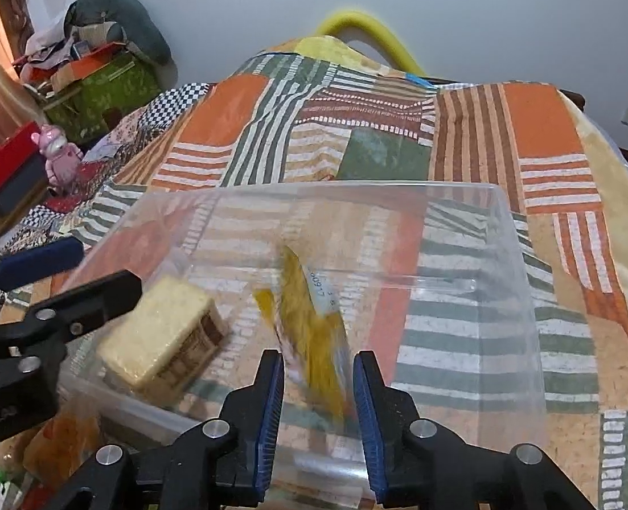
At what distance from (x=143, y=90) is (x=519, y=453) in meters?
1.815

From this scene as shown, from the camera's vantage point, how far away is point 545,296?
22.5cm

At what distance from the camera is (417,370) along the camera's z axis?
179 millimetres

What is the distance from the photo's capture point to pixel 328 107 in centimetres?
48.6

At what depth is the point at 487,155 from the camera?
0.417 meters

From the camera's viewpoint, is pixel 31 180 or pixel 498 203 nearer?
pixel 498 203

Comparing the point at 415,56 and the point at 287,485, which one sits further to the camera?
the point at 415,56

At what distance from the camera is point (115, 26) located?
1.143 meters

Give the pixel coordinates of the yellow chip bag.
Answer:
(310,328)

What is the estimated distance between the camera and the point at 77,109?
119.1 cm

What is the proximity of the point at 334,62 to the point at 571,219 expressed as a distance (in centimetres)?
52.4

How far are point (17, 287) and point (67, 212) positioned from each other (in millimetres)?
785

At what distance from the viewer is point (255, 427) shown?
3.03 inches

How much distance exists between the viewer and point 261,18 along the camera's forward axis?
3.990 ft

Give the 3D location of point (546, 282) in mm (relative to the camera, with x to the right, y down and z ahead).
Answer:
(188, 19, 239)

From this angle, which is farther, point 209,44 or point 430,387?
point 209,44

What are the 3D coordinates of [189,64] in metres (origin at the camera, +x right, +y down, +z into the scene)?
(-0.589, -0.924, 1.436)

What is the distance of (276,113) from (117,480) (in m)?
0.532
